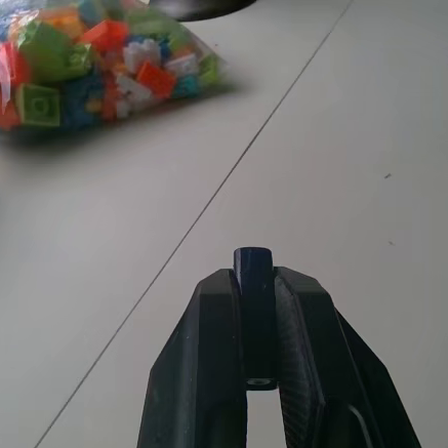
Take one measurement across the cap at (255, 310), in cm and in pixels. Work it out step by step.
True size: about 3.2 cm
Endpoints: (253, 247), (259, 389)
Size in the image = sqrt((259 - 253)^2 + (389 - 247)^2) = 142 px
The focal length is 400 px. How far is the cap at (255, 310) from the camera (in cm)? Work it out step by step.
Depth = focal length * true size / size in the image = 400 * 3.2 / 142 = 9.0 cm
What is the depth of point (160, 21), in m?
0.331
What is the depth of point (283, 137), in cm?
29.3
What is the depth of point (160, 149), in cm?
29.9
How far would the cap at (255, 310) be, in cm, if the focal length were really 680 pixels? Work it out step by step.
Depth = focal length * true size / size in the image = 680 * 3.2 / 142 = 15.3 cm
